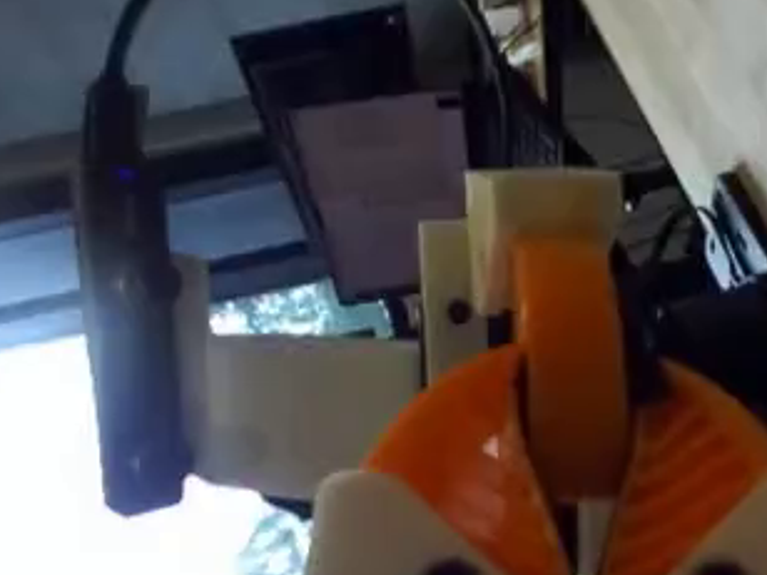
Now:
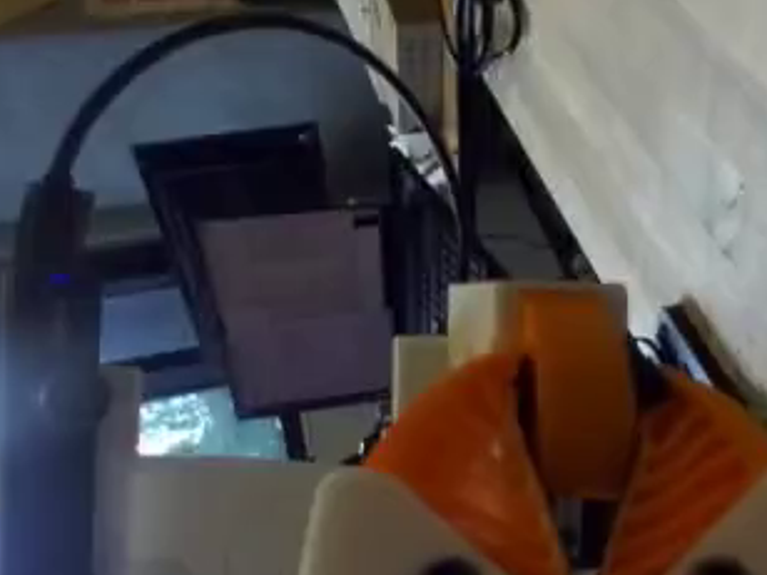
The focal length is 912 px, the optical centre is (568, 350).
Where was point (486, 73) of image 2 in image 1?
out of view
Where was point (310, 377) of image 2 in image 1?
[404, 259]
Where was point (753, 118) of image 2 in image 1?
out of view
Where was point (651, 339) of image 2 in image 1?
[707, 206]
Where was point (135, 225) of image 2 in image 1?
[245, 118]
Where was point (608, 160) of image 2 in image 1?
[665, 24]
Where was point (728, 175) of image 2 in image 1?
out of view
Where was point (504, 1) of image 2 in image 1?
out of view
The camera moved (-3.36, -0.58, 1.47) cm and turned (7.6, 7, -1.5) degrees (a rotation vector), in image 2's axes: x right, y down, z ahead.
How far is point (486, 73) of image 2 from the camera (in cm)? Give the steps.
Same point in image 1: out of view, so can't triangulate
Depth ≈ 87.7 cm
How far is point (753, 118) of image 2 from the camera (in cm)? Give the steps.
Same point in image 1: out of view, so can't triangulate
Depth ≈ 42.8 cm
